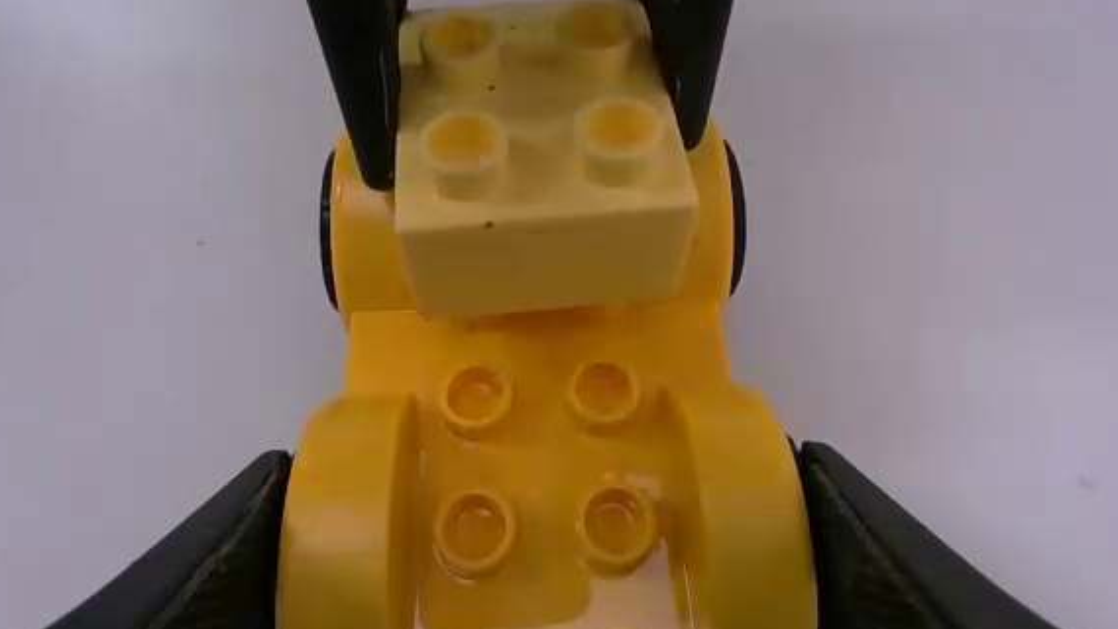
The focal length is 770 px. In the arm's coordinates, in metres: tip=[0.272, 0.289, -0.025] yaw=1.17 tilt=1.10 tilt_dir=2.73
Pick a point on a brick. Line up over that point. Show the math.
Brick: pixel (547, 246)
Where the gripper would land: (550, 494)
Offset right in the picture ~ 0.000 m
Offset up in the picture ~ 0.018 m
Picture right, in the arm's axes = (cos(yaw), sin(yaw)) = (cos(1.17), sin(1.17)) = (0.390, 0.921)
Picture up, in the arm's axes = (-sin(yaw), cos(yaw)) = (-0.921, 0.390)
Move = offset right * picture right + offset up * picture up = 0.000 * (0.390, 0.921) + 0.018 * (-0.921, 0.390) = (-0.017, 0.007) m
Target = tip + move = (0.272, 0.289) + (-0.017, 0.007) = (0.255, 0.296) m
Distance to move = sqrt((-0.017)**2 + 0.007**2) = 0.018 m
Already lined up (within 0.02 m)? 0.018 < 0.02, so yes
